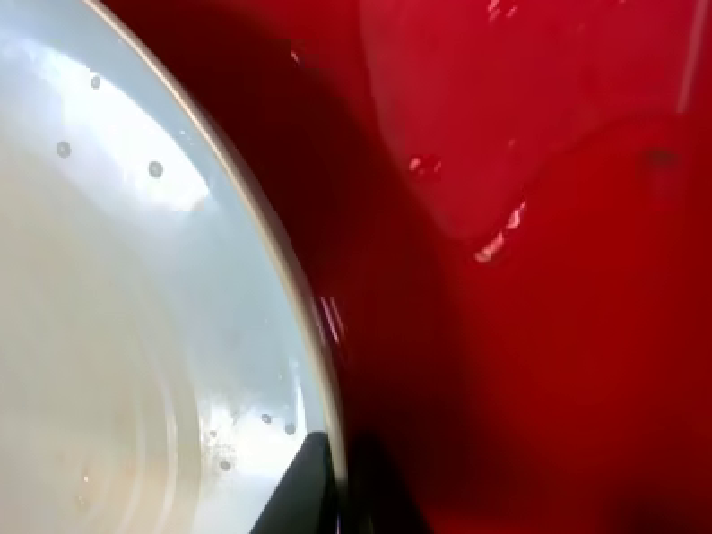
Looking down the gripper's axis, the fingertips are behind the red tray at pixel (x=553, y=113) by 1.0 cm.
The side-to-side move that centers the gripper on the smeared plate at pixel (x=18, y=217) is 6.1 cm left.
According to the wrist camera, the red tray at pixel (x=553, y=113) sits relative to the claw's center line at 5.4 cm up.
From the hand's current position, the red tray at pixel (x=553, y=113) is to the right.
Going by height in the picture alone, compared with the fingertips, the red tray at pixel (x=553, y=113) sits higher.
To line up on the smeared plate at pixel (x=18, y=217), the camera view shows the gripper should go up.
